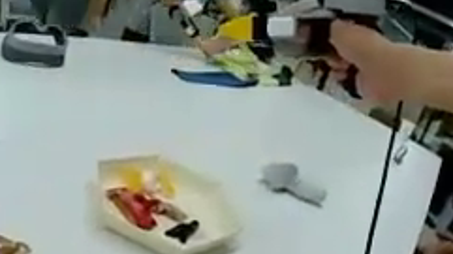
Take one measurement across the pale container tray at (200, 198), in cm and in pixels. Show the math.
Real size: about 21.1 cm
Opposite edges: (98, 173), (234, 241)
Size in the image = sqrt((234 - 98)^2 + (241 - 173)^2) = 152 px
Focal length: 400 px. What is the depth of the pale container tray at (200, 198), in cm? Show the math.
Distance from the camera = focal length * real size / size in the image = 400 * 21.1 / 152 = 55.5 cm
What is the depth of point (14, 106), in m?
0.674
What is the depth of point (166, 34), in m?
1.719
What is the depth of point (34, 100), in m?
0.731
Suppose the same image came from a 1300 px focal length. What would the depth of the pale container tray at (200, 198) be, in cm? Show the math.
Distance from the camera = focal length * real size / size in the image = 1300 * 21.1 / 152 = 180.5 cm
